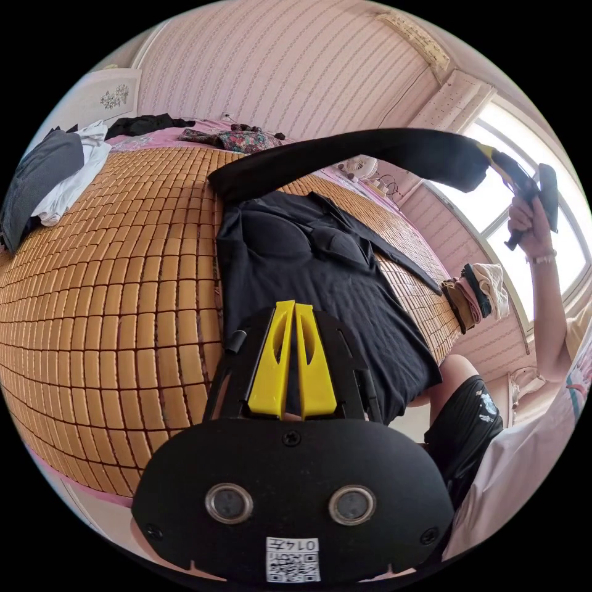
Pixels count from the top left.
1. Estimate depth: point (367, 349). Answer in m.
0.236m
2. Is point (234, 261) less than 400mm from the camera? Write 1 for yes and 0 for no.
1
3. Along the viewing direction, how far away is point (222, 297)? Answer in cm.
18.4cm
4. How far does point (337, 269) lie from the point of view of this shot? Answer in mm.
298mm
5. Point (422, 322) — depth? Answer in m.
0.370m
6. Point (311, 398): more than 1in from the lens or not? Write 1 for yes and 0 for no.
1
